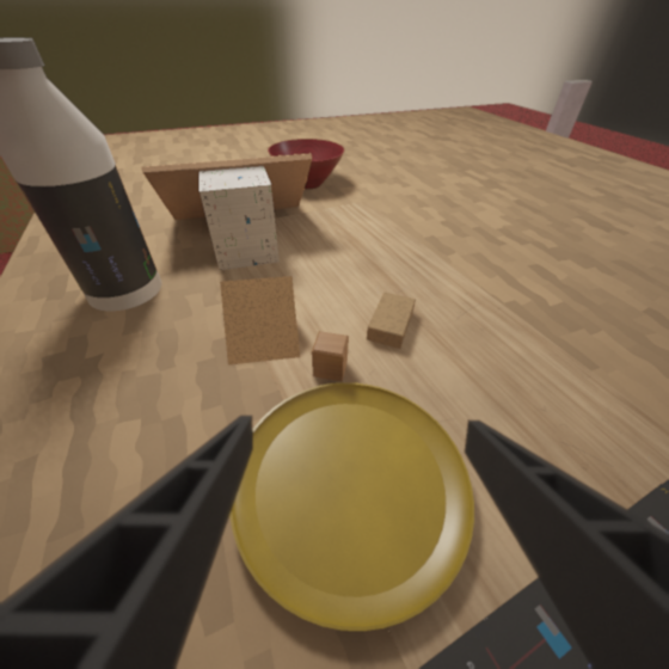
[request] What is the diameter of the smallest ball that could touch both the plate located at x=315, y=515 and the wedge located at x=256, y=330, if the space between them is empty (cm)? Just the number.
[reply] 4.1
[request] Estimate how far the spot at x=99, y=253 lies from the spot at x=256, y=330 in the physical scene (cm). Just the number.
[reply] 14.3
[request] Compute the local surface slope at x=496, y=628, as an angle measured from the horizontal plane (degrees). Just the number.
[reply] 0
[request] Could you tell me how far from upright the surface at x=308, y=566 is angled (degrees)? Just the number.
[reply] 90
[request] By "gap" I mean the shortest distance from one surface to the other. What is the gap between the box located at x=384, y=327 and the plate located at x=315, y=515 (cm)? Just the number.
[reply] 5.2
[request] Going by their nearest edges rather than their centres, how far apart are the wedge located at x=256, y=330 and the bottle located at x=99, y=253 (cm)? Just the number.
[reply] 9.4
